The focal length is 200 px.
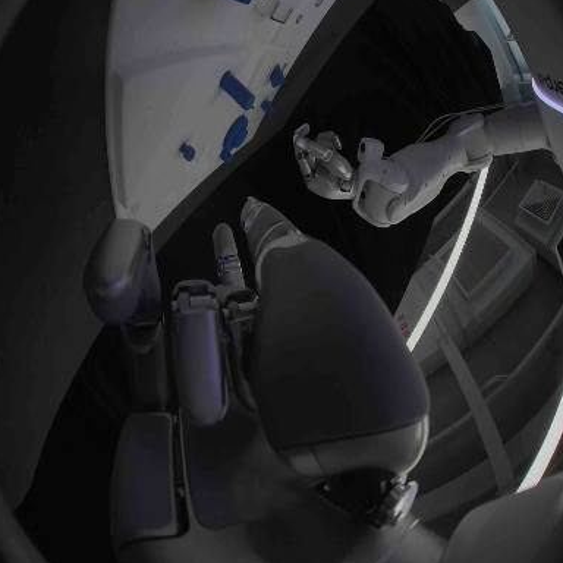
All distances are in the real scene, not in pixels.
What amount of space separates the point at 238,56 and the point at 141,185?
5.43 inches

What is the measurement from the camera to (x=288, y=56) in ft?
0.807

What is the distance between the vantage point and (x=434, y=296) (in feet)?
4.263

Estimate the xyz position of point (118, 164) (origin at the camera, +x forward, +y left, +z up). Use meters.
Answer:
(0.111, 0.128, 0.071)

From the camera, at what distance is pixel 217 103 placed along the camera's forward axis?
173mm

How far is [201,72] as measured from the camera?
0.118 metres

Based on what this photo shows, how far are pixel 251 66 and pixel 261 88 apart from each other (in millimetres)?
81

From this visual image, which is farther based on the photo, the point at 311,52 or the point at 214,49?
the point at 311,52

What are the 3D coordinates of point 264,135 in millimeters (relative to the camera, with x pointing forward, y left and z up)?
(577, 55, 384)

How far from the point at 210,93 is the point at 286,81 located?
0.319 meters

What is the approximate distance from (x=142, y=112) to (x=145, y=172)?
56 millimetres

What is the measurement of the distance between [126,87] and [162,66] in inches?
1.11

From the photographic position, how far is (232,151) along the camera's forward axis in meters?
0.379

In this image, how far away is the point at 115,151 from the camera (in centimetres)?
10.3

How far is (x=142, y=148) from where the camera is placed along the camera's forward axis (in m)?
0.119

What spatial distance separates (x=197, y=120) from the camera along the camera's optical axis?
0.165 meters

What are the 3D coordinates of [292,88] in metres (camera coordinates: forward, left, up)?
(0.451, -0.033, 0.435)

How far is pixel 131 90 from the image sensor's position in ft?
0.241

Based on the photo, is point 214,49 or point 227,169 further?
point 227,169

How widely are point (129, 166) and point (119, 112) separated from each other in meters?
0.042
